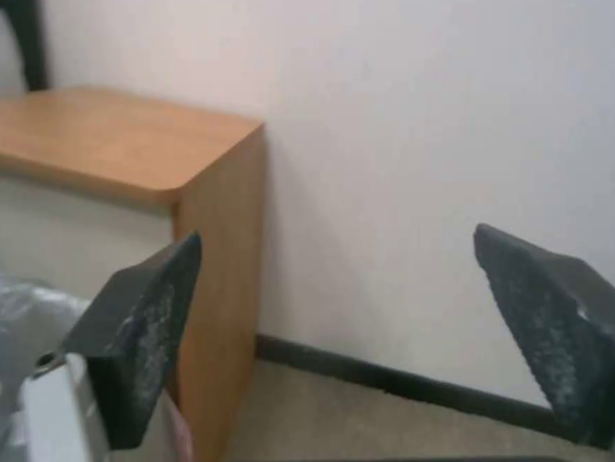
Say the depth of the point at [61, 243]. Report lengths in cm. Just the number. 43.2
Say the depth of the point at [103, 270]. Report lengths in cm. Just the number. 43.4
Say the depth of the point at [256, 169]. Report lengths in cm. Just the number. 64.8
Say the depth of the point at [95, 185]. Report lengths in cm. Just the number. 38.6
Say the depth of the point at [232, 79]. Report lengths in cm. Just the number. 66.0
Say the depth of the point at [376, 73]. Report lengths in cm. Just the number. 61.3
